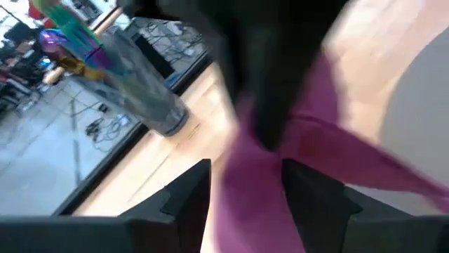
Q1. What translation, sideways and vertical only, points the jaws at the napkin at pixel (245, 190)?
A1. You point straight at the napkin at pixel (245, 190) after moving 0 mm to the left and 12 mm down.

